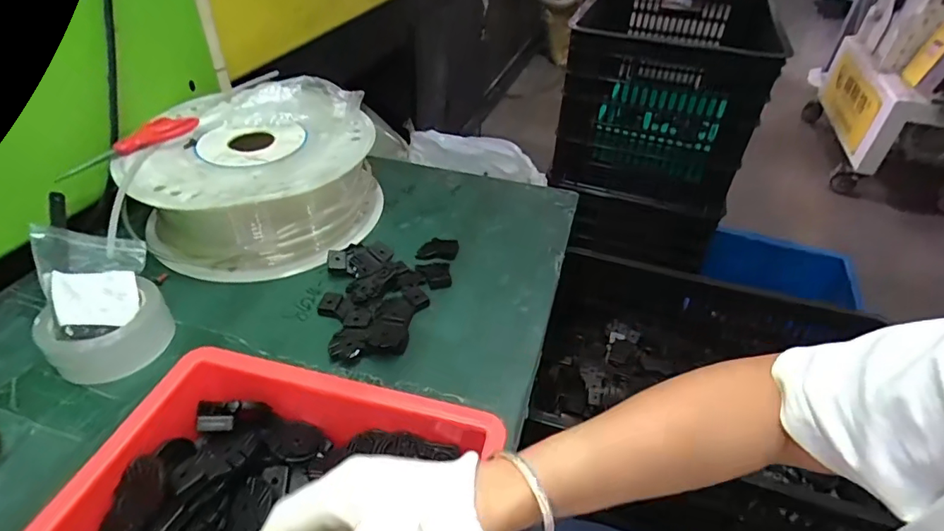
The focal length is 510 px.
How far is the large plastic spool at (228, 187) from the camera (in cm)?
68.4
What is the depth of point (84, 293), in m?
0.51
